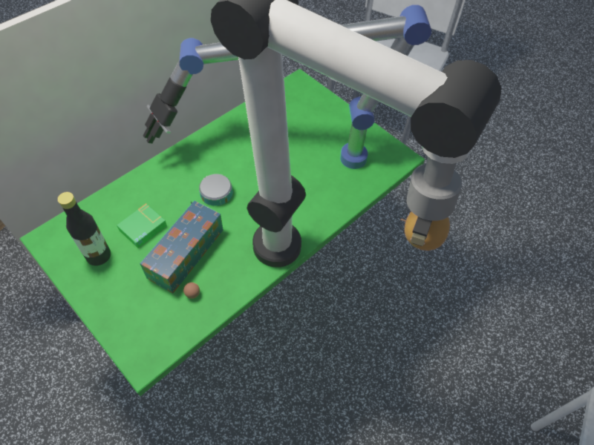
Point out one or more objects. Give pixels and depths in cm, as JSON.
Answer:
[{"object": "can", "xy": [215, 190], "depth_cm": 132.1}]

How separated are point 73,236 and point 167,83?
0.421 meters

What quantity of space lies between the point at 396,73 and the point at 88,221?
753mm

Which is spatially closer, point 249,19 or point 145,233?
point 249,19

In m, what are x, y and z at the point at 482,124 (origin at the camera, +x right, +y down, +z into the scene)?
(0.241, -0.127, 0.667)

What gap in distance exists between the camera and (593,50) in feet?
10.144

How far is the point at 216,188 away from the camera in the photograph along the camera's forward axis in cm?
132.4

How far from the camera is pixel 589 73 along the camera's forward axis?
297.3 cm

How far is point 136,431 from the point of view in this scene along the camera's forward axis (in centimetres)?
182.1

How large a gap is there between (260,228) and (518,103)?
213.6cm

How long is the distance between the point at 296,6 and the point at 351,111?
1.875 ft

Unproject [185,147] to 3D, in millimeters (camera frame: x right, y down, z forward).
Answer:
(-314, -212, 1446)

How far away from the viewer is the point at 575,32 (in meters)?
3.189

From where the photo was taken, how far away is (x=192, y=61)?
3.915 ft

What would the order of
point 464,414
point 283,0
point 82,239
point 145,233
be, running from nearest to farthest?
1. point 283,0
2. point 82,239
3. point 145,233
4. point 464,414

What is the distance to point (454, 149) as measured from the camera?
2.257 ft

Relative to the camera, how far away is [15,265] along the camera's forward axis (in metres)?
2.173

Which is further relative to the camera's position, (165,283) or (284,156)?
(165,283)
